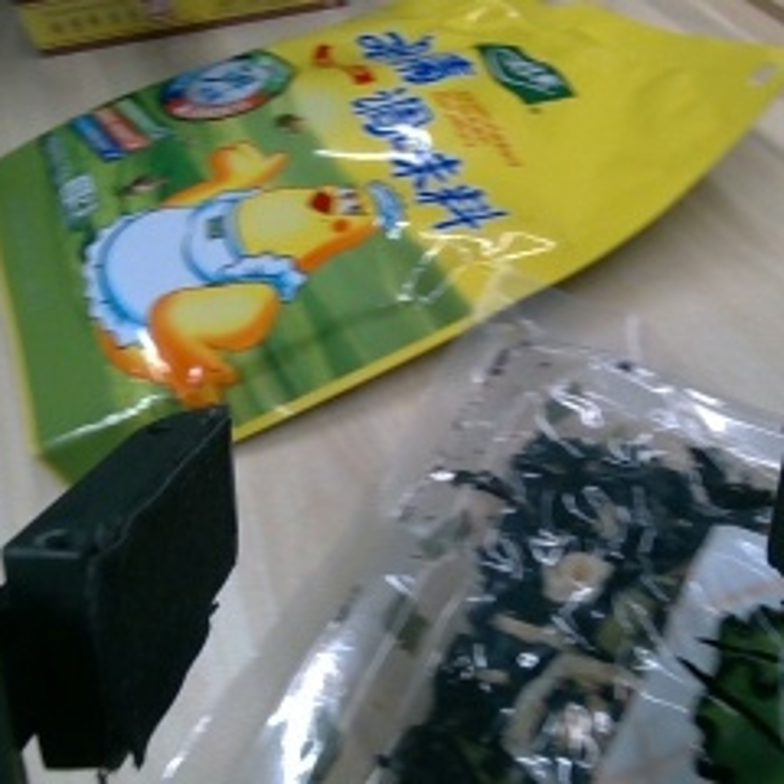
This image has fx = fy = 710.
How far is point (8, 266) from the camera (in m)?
0.189
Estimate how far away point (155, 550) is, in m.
0.071
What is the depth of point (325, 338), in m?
0.166
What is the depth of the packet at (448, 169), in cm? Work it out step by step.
True size ≈ 20.6 cm
Endpoints: (15, 327), (779, 49)
Apparent size = √((779 − 15)² + (327 − 49)²) = 813 px
Depth = focal length × true size ÷ apparent size = 710 × 20.6 ÷ 813 = 18.0 cm
